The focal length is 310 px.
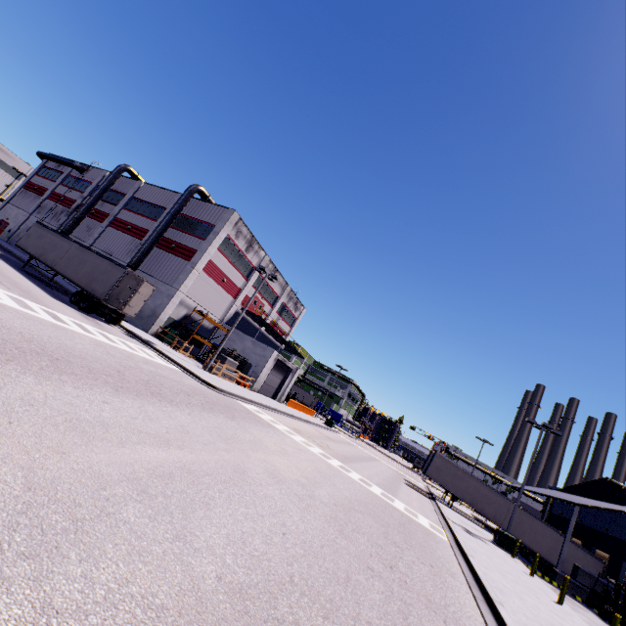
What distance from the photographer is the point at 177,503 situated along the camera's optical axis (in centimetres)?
520

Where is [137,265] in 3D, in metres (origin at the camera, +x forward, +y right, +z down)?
(31.23, -17.52, -4.73)

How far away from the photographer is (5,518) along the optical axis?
317 centimetres

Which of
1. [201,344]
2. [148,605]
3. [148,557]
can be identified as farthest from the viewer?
[201,344]

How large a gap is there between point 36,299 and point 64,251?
11.4 m

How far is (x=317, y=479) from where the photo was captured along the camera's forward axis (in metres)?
12.4

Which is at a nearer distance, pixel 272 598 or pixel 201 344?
pixel 272 598

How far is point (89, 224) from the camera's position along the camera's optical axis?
39.0m

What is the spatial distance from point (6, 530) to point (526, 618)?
506 inches

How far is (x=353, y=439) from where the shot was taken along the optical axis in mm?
62812

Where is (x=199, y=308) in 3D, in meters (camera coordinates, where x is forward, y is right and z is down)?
(33.41, -12.16, -0.47)

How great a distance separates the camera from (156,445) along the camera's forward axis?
6965mm

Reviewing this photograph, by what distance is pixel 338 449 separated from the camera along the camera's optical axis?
28.3 m

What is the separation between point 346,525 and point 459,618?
3.12 metres

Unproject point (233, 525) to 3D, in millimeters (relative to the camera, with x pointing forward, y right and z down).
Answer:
(5508, -1403, 3744)

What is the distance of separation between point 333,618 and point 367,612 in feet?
3.45

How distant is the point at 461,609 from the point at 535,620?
3.95 meters

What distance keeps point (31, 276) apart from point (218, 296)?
618 inches

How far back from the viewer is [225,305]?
120 ft

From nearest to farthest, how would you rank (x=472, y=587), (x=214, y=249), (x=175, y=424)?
(x=175, y=424), (x=472, y=587), (x=214, y=249)

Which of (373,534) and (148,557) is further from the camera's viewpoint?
(373,534)

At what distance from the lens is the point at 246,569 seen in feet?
14.9
